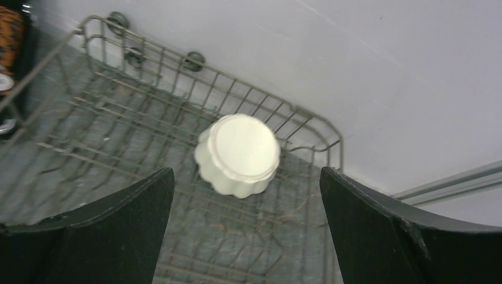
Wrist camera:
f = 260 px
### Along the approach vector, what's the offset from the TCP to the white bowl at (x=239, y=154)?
14.9 centimeters

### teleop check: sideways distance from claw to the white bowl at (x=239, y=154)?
left: 1.4 centimeters

